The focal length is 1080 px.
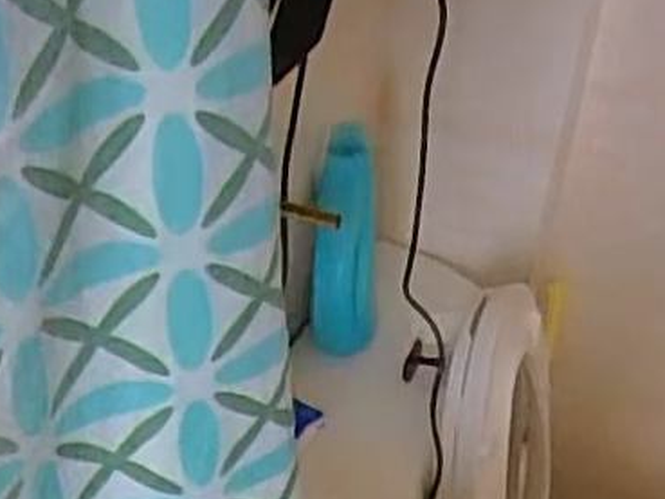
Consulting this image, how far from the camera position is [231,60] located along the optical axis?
28.9cm

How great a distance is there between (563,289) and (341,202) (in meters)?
0.584

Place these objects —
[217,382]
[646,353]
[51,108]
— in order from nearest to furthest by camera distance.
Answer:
1. [51,108]
2. [217,382]
3. [646,353]

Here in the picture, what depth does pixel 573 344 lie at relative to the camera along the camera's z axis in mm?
1649

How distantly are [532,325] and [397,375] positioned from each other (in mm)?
156

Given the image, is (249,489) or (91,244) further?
(249,489)

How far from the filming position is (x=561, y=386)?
1.680 meters

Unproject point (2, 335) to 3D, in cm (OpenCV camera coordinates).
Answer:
(-8.6, 2.3, 28.4)

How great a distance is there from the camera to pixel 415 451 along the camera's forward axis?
104.7 centimetres

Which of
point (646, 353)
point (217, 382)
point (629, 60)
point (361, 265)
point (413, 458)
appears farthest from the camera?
point (646, 353)

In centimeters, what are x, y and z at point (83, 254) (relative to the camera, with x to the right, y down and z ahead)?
(-6.9, 0.2, 30.0)

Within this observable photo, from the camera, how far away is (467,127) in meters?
1.265

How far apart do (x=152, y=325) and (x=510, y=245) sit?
3.739 feet

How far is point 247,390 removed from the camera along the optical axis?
353 mm

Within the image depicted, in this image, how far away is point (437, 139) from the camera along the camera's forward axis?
124.7cm

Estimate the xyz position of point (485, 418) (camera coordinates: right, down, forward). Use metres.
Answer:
(0.146, 0.162, 1.028)

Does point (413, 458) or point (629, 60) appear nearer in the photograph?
point (413, 458)

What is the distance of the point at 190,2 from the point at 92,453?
0.146 metres

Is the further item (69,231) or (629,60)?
(629,60)

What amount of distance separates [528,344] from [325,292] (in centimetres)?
22.1

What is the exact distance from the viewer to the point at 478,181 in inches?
52.33

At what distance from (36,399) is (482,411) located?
76.0cm

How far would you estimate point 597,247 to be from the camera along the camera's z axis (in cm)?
151.6
